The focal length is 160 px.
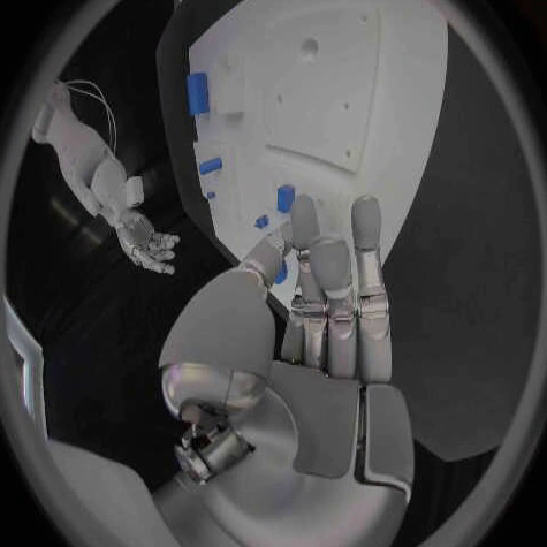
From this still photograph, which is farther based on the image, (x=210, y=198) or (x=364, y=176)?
(x=210, y=198)

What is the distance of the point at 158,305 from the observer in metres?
0.839

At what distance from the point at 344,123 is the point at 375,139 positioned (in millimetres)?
26

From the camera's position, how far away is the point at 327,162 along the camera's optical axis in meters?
0.127

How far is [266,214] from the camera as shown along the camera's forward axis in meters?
0.225

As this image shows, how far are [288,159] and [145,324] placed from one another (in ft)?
3.539

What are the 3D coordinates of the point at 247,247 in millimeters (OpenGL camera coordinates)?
(-55, 45, -322)

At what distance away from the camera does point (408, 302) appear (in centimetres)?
12.4

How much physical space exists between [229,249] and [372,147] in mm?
365

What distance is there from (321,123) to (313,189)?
2.11 inches

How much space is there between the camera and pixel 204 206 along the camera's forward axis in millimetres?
421

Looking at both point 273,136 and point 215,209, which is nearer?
point 273,136

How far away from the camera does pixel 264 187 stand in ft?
0.655

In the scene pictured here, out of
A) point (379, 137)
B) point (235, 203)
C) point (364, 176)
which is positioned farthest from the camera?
point (235, 203)

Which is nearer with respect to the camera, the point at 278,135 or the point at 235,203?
the point at 278,135

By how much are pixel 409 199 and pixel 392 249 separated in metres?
0.042

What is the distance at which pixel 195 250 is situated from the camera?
1.061 m

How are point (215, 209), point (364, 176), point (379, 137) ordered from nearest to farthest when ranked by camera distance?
point (379, 137)
point (364, 176)
point (215, 209)

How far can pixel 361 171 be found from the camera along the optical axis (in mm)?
109

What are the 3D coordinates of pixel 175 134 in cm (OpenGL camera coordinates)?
(-31.4, 35.6, -36.5)

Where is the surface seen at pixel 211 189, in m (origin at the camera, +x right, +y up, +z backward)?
(-0.132, 0.143, -0.299)

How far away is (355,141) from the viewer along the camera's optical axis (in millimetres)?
95

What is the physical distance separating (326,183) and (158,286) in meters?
1.144
